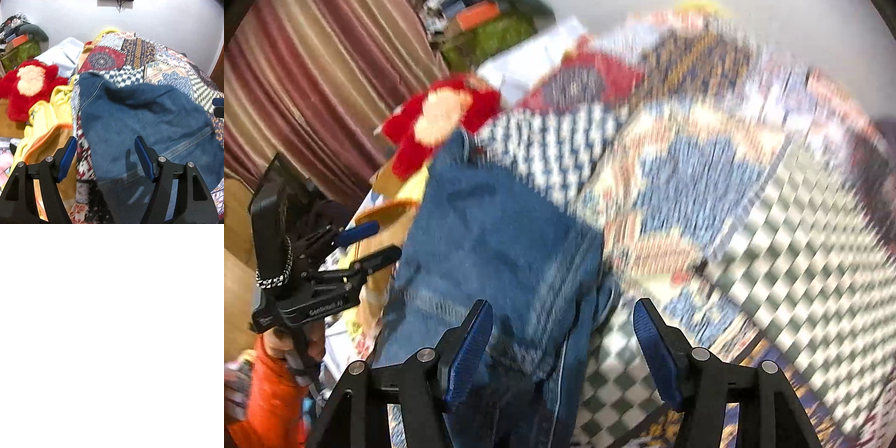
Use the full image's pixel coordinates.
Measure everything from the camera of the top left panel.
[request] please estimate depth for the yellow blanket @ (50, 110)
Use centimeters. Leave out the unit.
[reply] 20.7
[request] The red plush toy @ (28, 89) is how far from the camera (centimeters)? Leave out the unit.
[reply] 25.1
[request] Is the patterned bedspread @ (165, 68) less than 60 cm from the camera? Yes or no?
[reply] Yes.
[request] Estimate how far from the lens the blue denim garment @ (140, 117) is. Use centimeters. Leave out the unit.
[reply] 16.6
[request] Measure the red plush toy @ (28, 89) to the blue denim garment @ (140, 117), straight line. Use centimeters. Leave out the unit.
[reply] 32.9
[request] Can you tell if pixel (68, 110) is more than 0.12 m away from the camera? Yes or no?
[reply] Yes.
